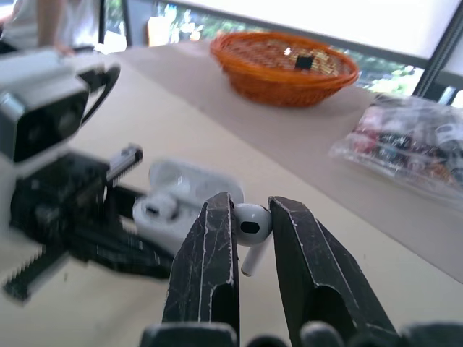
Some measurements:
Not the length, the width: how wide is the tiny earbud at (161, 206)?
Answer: 0.013 metres, roughly.
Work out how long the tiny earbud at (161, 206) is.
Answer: Around 0.018 metres long.
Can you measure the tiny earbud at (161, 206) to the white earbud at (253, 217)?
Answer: Straight line: 0.069 metres.
